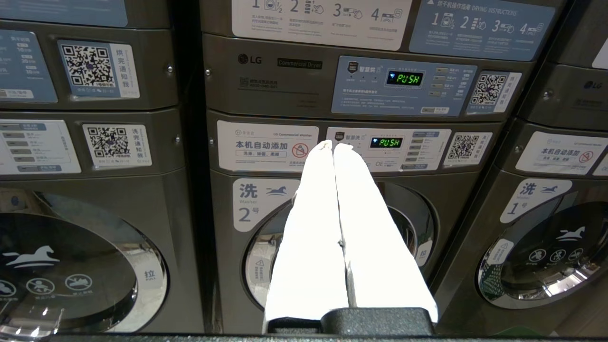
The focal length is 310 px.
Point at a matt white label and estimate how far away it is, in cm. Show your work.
Position in the image: (345, 23)
Opposite edges: (232, 25), (405, 25)
Span in pixels = 405 - 232 = 173 px
Real span ≈ 28.5 cm
Distance = focal length * real span / span in pixels = 310 * 28.5 / 173 = 51.1 cm
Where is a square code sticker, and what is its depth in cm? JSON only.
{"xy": [117, 141], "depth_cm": 56.2}
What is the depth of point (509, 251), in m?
0.920
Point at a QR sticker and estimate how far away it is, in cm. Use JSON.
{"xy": [488, 87], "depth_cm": 62.5}
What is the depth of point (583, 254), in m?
1.005
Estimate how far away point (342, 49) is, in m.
0.523
